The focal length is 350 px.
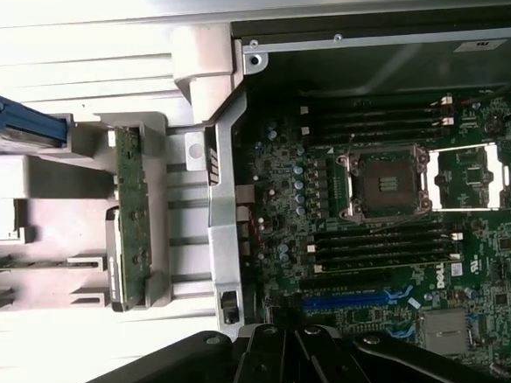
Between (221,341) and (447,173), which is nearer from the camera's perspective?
(221,341)

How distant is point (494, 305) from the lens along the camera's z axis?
0.35 m

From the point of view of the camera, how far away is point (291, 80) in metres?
0.30

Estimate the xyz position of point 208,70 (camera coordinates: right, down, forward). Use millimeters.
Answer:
(-27, -71, 203)

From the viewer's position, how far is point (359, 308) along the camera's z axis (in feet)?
1.15

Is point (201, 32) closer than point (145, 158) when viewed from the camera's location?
Yes

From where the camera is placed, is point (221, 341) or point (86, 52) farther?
point (86, 52)

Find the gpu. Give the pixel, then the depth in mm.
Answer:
[132,219], 310 mm

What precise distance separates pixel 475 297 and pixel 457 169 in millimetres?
134

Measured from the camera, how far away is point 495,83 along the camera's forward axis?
1.115 ft

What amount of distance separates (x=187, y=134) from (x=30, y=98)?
26.5cm

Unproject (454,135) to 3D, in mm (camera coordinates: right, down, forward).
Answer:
(206, -58, 350)

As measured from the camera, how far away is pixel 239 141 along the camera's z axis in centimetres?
35.2

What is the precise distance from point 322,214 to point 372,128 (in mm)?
102

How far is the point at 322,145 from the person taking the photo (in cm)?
35.1

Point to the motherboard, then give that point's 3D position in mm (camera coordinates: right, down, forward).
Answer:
[379, 249], at (127, 60, 347)

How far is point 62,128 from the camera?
1.069ft

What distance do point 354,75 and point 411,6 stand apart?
0.15m

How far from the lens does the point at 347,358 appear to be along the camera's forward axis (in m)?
0.09
